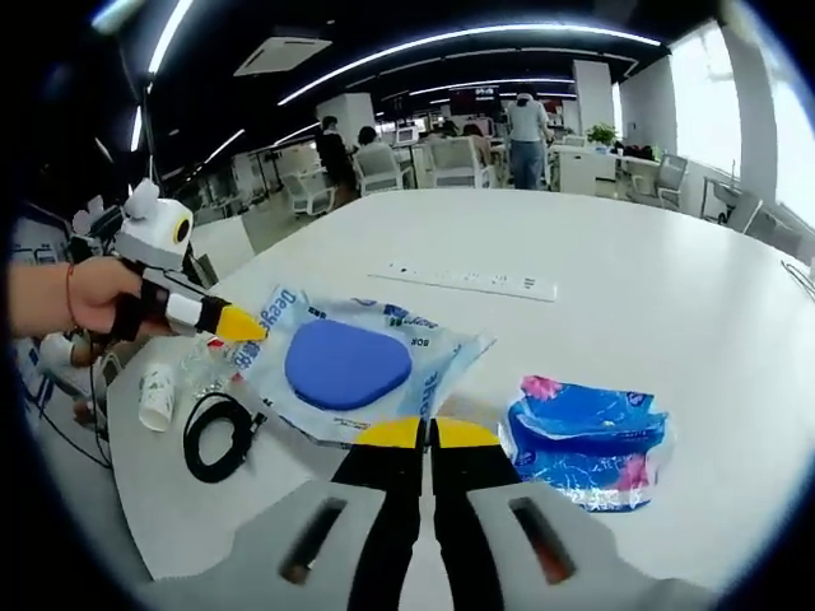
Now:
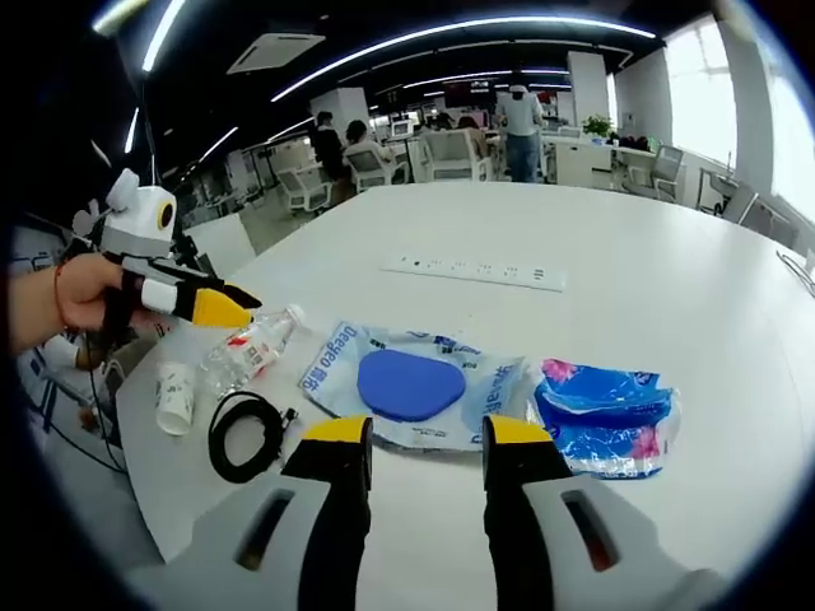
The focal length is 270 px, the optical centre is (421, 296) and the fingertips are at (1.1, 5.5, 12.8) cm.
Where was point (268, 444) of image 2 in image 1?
[235, 447]
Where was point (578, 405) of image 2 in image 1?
[558, 430]
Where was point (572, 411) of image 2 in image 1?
[550, 437]
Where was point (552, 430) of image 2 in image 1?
[526, 456]
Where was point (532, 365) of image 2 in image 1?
[509, 381]
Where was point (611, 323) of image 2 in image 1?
[604, 338]
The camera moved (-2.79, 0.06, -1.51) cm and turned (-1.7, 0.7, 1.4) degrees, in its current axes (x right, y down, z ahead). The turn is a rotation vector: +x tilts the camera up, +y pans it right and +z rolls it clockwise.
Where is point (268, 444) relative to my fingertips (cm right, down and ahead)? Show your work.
Same point in image 1: (235, 447)
Lens distortion: too large to triangulate
Estimated depth ≈ 19.9 cm
Right of the camera ≈ -14.7 cm
Down from the camera ≈ 14.3 cm
Offset = (right, down, depth) - fingertips = (-14.7, 14.3, 19.9) - (1.1, 5.5, 12.8) = (-15.8, 8.8, 7.1) cm
Between the fingers? no
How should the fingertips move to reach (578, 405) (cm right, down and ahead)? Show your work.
Same point in image 1: (558, 430)
Lens distortion: too large to triangulate
Estimated depth ≈ 17.0 cm
Right of the camera ≈ 12.2 cm
Down from the camera ≈ 8.5 cm
Offset = (right, down, depth) - fingertips = (12.2, 8.5, 17.0) - (1.1, 5.5, 12.8) = (11.1, 3.0, 4.2) cm
Between the fingers? no
